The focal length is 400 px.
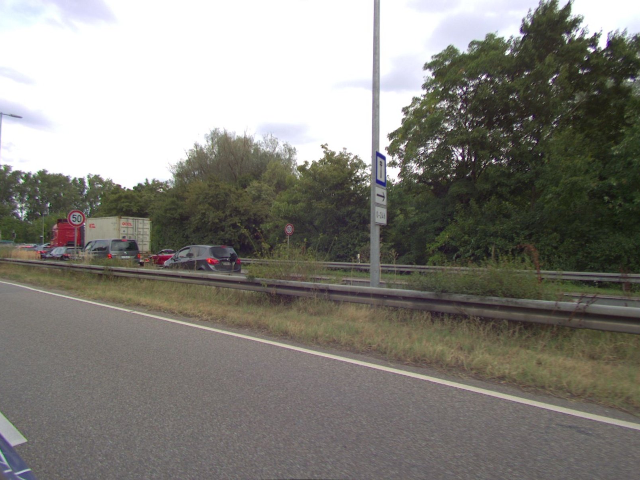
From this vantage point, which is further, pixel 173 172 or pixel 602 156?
pixel 173 172

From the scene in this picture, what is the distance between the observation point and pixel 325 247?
29919mm

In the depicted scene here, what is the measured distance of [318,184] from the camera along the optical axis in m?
32.4

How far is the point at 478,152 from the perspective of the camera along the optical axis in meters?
22.9

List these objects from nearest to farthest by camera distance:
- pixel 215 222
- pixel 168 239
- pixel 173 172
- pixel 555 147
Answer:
1. pixel 555 147
2. pixel 215 222
3. pixel 168 239
4. pixel 173 172

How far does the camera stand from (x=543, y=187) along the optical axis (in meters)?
22.5

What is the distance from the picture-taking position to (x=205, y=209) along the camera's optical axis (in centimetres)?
3785

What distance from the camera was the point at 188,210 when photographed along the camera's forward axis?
4252 cm

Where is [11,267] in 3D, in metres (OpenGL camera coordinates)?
(-17.51, -1.52, -22.03)

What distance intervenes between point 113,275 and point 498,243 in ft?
61.1

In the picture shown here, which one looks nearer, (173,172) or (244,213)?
(244,213)

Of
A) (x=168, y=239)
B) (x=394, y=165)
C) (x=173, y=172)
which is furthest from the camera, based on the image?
(x=173, y=172)

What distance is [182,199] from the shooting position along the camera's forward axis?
160 ft

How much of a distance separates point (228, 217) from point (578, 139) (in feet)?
92.6

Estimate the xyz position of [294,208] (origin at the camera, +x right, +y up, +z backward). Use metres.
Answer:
(-2.09, 2.47, -31.70)

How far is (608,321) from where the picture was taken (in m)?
4.82

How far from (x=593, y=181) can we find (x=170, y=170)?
55403mm

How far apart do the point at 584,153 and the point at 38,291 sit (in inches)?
982

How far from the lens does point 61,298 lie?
1130 centimetres

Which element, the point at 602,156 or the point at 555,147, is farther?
the point at 602,156

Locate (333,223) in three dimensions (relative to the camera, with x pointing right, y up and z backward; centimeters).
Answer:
(93, 119, -2886)

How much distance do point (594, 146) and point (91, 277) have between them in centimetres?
2500

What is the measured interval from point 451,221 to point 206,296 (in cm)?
1926
